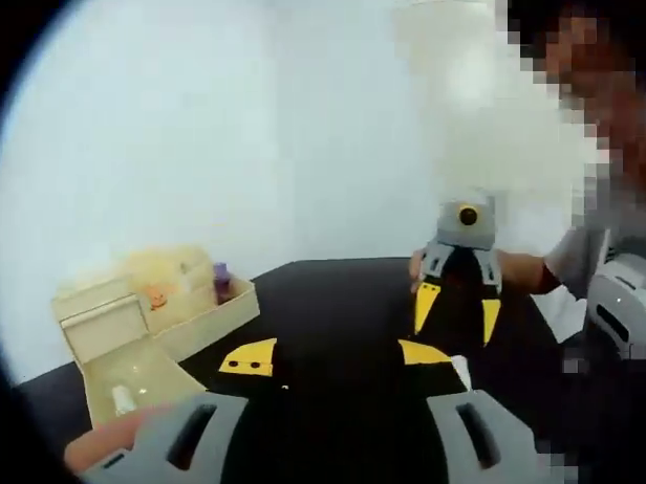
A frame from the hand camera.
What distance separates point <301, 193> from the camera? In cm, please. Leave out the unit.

75.2

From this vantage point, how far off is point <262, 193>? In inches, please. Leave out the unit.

27.5

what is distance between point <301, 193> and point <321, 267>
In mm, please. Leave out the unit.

265

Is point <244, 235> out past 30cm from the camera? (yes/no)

yes

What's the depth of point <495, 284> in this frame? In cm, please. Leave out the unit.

18.0

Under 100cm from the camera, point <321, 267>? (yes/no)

yes

